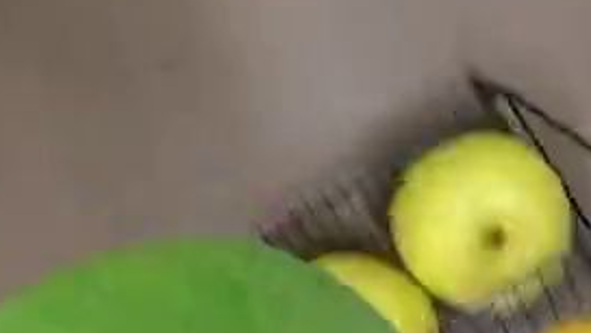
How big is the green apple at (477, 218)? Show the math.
Physical span ≈ 10.6 cm
Endpoints: (396, 247), (564, 188)
Span in pixels = √((564 - 396)² + (247 - 188)²) = 178 px
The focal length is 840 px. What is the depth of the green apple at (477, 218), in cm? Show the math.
Depth = focal length · physical span / span in pixels = 840 · 10.6 / 178 = 50.0 cm
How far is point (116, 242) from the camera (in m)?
0.60
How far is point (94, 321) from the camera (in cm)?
10.7
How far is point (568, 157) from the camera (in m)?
0.58
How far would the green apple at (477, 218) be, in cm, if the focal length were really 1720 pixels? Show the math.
Depth = focal length · physical span / span in pixels = 1720 · 10.6 / 178 = 102.4 cm
